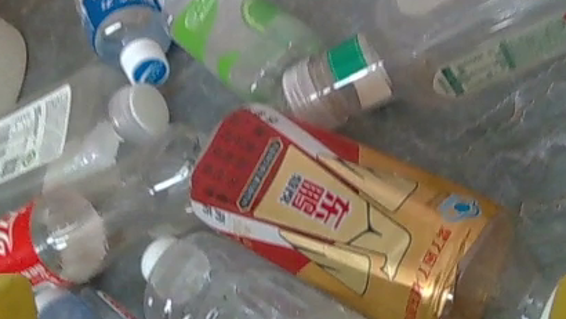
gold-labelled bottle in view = true
